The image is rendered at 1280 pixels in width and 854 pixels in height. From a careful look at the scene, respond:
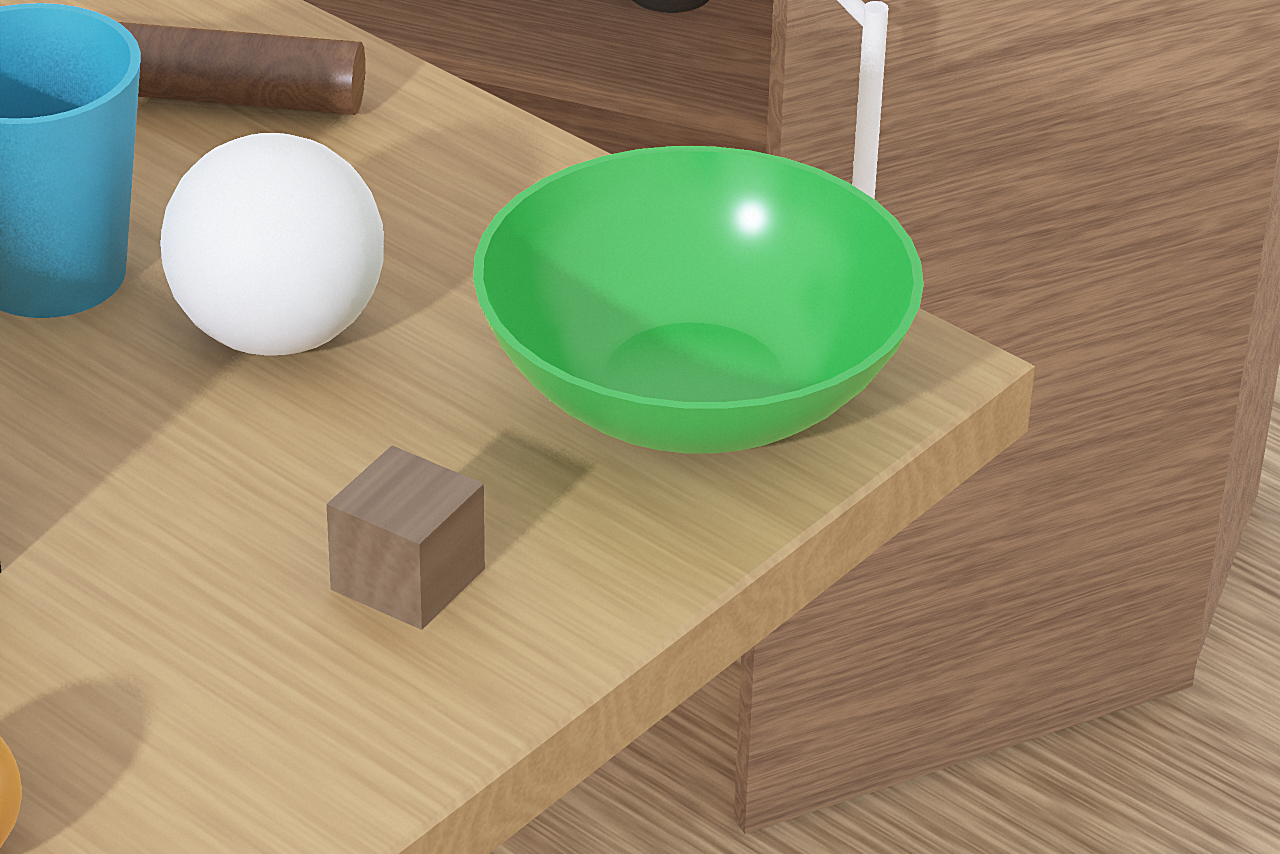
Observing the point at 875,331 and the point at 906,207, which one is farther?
the point at 906,207

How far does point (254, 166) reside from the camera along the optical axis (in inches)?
40.25

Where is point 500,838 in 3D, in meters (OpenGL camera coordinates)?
(-0.038, -0.112, -0.933)

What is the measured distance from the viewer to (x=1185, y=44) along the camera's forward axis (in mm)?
1685

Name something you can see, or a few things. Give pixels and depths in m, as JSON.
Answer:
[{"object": "bowl", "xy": [697, 294], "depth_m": 1.078}]

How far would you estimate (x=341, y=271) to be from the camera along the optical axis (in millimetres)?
1025

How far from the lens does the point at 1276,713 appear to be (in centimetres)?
197.7

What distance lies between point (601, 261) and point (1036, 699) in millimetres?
914

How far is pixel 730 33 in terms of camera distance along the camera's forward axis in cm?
194.9

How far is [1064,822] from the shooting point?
1904 millimetres

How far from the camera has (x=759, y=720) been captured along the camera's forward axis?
183.8 centimetres

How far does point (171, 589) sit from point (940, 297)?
799mm

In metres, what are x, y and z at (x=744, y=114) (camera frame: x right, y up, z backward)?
(0.058, 0.172, -1.883)

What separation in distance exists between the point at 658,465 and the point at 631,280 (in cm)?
8.0

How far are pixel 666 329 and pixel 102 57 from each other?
19.6 centimetres

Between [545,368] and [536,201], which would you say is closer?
[545,368]

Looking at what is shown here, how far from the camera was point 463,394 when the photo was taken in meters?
1.047

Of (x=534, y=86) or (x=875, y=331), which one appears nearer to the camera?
(x=875, y=331)
